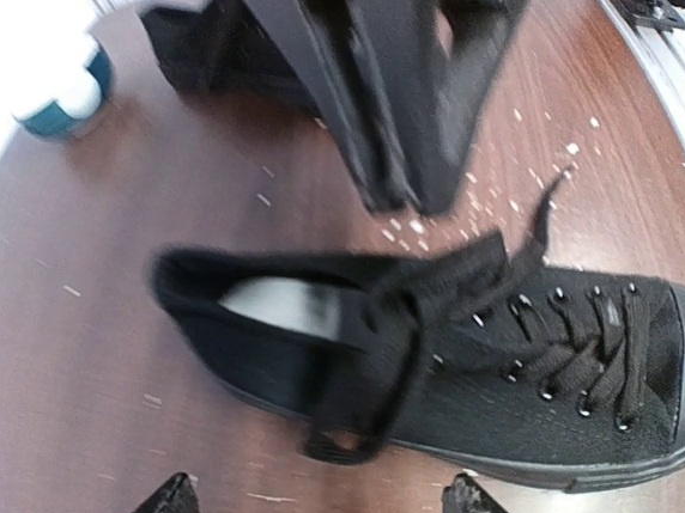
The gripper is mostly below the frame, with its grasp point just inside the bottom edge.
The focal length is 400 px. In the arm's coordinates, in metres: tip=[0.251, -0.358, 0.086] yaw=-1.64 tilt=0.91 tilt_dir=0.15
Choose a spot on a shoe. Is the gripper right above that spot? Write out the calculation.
Shoe: pixel (525, 372)
Spot straight below the gripper: (368, 487)
Gap right in the picture ≈ 0.063 m
Gap up in the picture ≈ 0.035 m
Picture right, in the arm's axes = (cos(yaw), sin(yaw)) = (cos(-1.64), sin(-1.64)) = (-0.069, -0.998)
Picture up, in the arm's axes = (-sin(yaw), cos(yaw)) = (0.998, -0.069)
Move = gap right × picture right + gap up × picture up = 0.063 × (-0.069, -0.998) + 0.035 × (0.998, -0.069) = (0.031, -0.065) m
New position = tip + move = (0.251, -0.358) + (0.031, -0.065) = (0.282, -0.423) m
Distance to move = √(0.031² + (-0.065)²) = 0.072 m
Lined up (within 0.02 m)? 0.072 ≥ 0.02, so no
